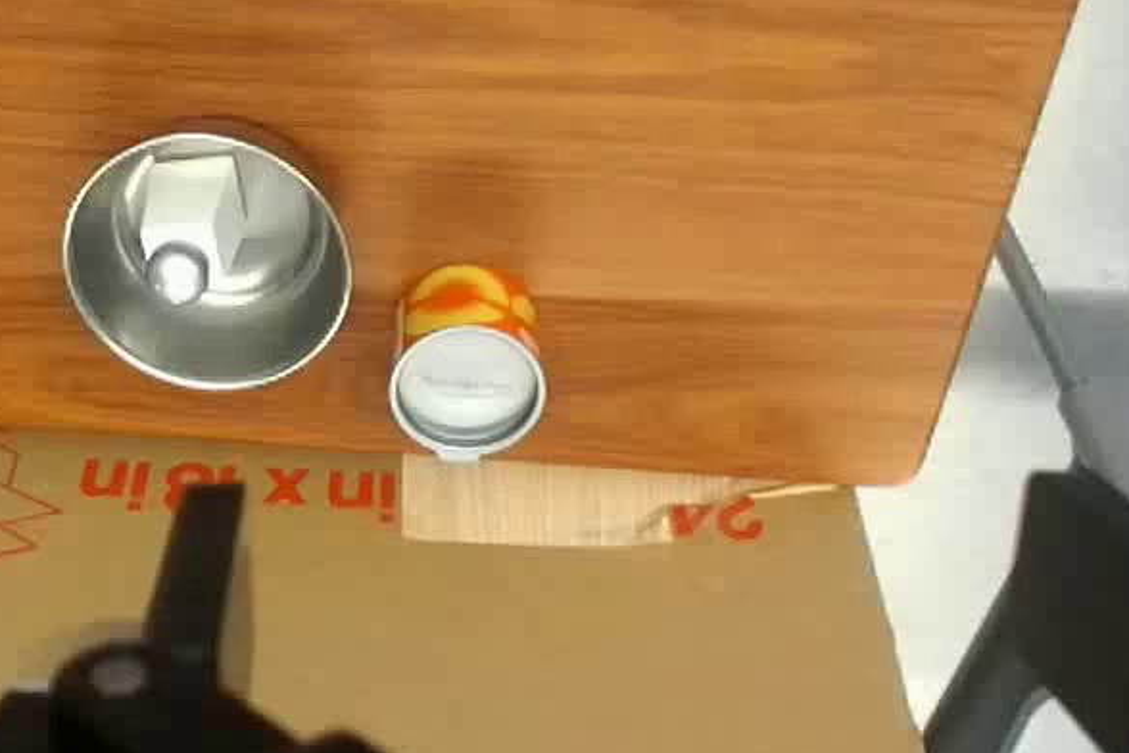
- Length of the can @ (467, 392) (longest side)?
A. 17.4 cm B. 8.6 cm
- B.
